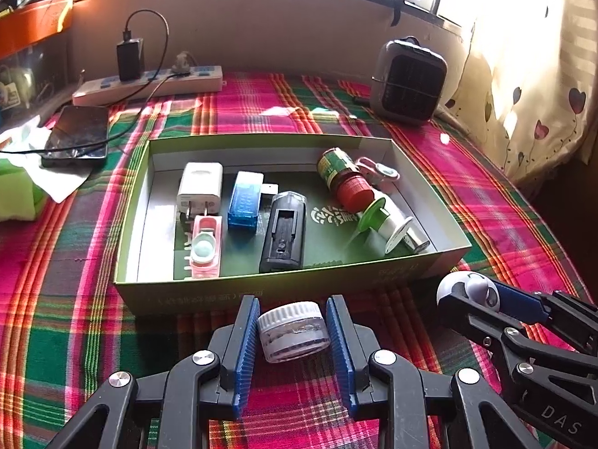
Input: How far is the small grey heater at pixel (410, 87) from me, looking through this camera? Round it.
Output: Roughly 14 inches.
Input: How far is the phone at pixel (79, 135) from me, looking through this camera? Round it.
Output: Roughly 9 inches.
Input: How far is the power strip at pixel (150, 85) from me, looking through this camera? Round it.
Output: Roughly 14 inches.
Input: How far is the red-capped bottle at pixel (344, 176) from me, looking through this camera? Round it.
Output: Roughly 9 inches.
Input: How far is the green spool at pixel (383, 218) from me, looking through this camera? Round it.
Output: Roughly 8 inches.
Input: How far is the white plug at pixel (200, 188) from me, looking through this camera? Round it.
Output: Roughly 8 inches.
